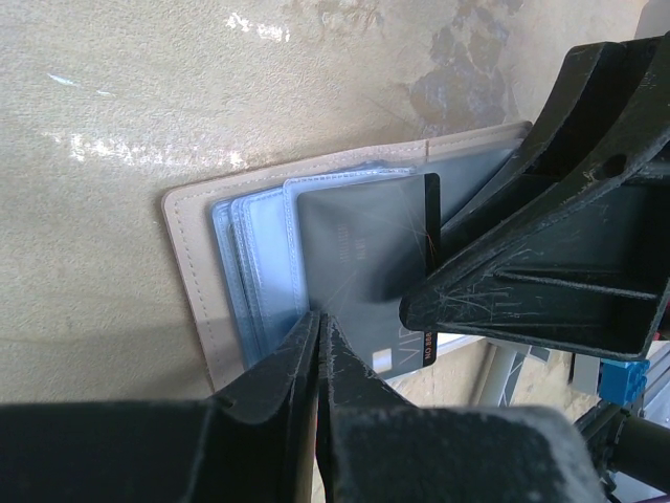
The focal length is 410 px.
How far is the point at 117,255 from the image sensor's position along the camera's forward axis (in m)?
0.117

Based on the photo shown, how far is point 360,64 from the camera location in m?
0.164

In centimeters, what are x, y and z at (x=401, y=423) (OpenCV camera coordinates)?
(0.5, 1.3, 3.1)

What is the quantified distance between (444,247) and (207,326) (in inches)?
3.64

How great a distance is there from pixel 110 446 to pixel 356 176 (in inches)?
4.83

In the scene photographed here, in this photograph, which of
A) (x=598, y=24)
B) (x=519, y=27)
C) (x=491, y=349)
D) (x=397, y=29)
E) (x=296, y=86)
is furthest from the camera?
(x=598, y=24)

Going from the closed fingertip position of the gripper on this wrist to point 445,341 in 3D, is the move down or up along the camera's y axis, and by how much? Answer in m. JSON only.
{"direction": "down", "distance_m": 0.021}

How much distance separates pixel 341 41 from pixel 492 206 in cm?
8.6

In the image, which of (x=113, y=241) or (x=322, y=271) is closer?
(x=113, y=241)

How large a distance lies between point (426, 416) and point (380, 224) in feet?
0.381

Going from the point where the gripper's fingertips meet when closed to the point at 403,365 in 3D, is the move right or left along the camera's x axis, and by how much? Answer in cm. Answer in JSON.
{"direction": "right", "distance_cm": 3.4}

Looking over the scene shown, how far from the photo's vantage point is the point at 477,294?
0.140 metres

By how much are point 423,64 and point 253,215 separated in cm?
11.5

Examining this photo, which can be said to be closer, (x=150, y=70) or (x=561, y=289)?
(x=150, y=70)

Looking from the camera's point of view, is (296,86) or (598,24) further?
(598,24)

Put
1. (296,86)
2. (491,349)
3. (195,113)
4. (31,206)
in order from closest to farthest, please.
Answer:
1. (31,206)
2. (195,113)
3. (296,86)
4. (491,349)

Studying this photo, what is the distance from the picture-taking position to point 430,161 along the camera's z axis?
0.519ft

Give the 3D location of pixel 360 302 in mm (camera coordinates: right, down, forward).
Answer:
(7, 18, 153)

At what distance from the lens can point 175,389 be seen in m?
0.134

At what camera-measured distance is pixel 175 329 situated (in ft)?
0.431

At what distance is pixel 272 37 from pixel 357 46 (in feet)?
0.127

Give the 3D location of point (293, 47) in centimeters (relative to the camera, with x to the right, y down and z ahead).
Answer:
(-1.7, -7.3, 14.4)

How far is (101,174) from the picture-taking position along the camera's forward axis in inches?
4.40

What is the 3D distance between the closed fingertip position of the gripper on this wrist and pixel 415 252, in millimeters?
45

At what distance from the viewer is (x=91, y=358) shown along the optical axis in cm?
11.7

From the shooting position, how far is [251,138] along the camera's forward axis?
0.454ft

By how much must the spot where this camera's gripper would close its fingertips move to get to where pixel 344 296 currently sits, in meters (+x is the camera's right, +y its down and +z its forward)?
(0.009, -0.009, 0.002)
